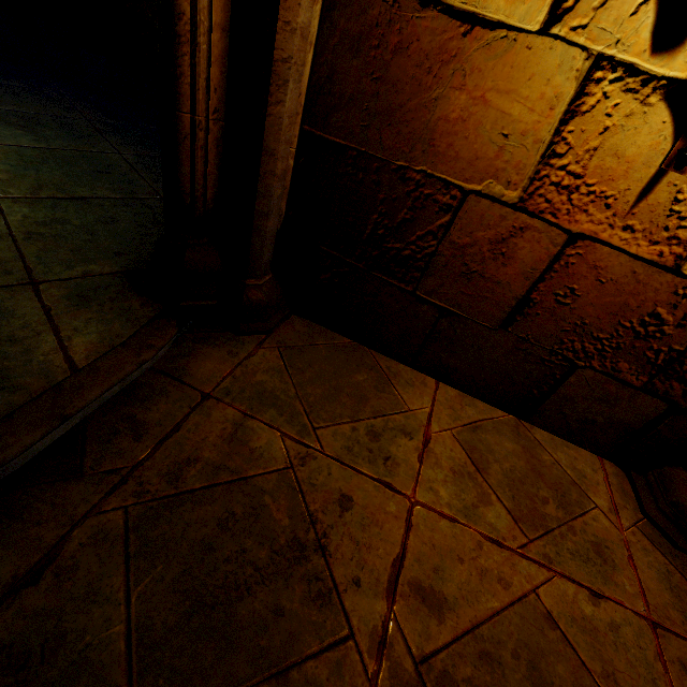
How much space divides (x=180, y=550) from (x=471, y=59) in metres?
2.25

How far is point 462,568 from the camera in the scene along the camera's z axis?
1.46 meters

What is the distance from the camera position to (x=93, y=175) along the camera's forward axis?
10.2 ft

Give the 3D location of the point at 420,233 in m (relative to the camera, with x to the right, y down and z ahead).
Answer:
(0.42, -0.61, 1.90)

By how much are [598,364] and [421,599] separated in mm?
1557

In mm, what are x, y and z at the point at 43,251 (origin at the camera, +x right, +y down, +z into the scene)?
(-1866, -571, 2137)

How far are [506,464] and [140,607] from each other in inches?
71.5

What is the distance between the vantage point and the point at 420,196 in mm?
1799

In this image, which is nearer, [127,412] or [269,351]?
[127,412]

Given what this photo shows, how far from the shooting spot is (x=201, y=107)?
5.27 feet

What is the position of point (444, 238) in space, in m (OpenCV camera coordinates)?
(0.55, -0.57, 1.87)

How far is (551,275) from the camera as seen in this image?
1781 mm

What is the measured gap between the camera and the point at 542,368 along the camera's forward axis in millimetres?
2064

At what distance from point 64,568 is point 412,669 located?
1.20 meters

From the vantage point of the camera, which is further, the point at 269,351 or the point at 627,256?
the point at 269,351

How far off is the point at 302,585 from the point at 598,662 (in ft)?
3.94

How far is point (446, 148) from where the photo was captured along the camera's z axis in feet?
5.41

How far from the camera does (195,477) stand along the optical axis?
4.72 ft

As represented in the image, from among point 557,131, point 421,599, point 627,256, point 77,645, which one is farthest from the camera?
point 627,256

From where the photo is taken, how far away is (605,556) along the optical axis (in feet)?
5.58

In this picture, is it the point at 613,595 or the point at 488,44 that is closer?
the point at 488,44

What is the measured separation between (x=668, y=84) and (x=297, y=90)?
1489 mm

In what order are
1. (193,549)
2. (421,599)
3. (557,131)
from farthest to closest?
(557,131) > (421,599) > (193,549)
